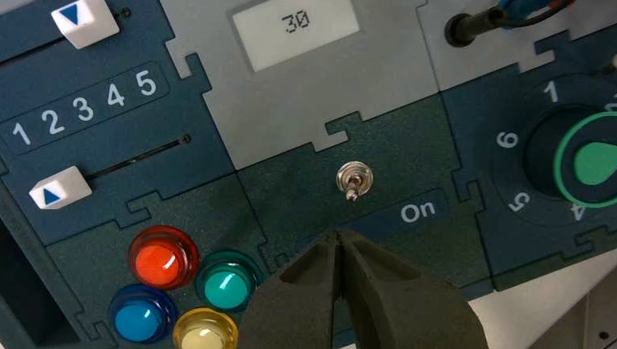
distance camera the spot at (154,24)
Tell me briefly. Depth: 144 millimeters.
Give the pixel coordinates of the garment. I can't spot any garment.
